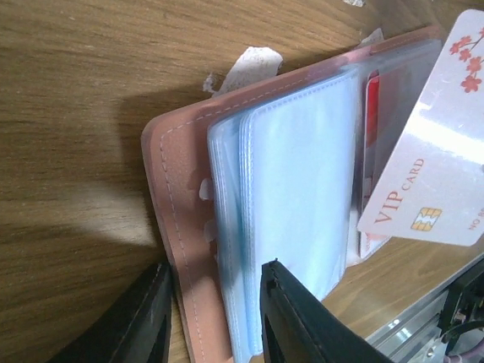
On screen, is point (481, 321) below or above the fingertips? Below.
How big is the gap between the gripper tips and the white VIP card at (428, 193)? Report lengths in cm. 9.3 centimetres.
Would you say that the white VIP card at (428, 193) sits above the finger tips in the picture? Yes.
